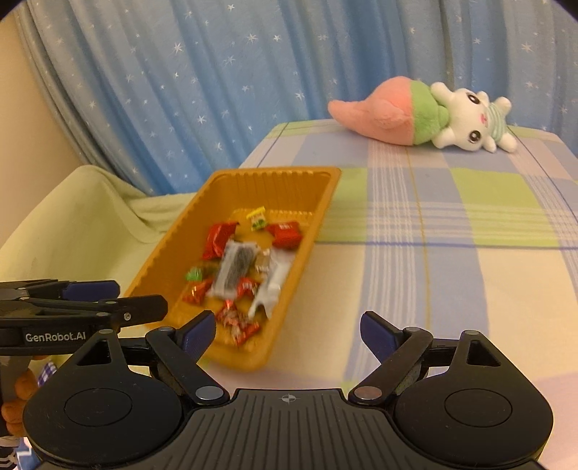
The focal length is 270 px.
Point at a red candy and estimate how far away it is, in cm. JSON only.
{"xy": [219, 234], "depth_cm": 37.0}
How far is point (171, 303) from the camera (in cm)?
34.2
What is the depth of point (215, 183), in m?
0.416
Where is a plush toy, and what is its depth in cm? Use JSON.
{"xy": [406, 111], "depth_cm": 38.2}
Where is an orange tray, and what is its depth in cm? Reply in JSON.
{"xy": [293, 193], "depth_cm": 38.5}
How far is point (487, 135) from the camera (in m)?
0.373
